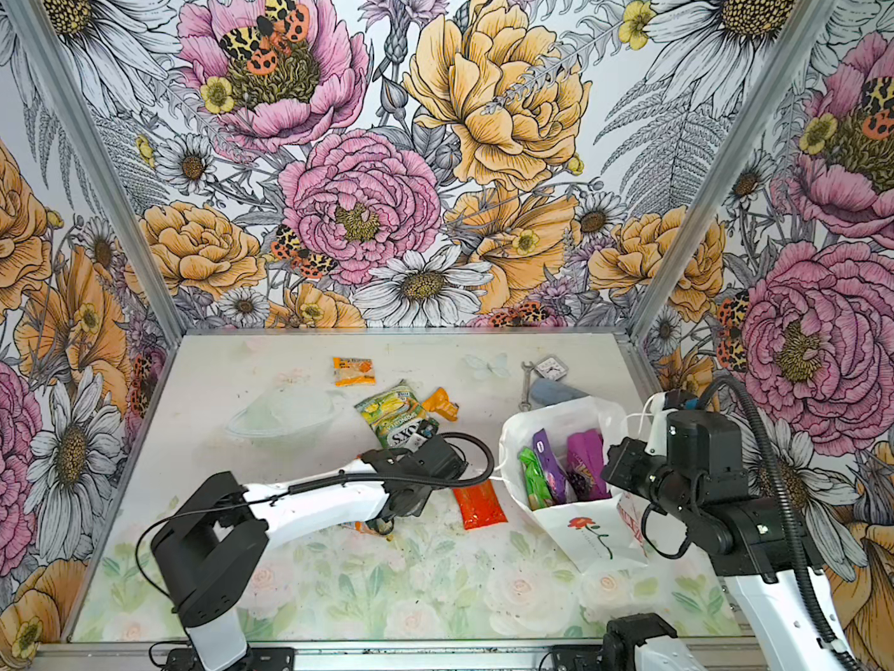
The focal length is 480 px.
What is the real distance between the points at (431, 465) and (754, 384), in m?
0.665
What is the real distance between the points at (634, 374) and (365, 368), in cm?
64.9
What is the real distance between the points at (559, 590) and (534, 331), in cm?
66.1
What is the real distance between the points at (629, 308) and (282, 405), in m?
0.904
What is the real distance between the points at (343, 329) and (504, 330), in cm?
42.6
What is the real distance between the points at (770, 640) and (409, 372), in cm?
81.5
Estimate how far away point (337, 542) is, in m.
0.888
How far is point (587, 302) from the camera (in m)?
1.218
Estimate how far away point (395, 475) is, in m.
0.619
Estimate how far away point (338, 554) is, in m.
0.872
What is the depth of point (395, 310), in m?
1.226
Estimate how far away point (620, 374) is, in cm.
115.8
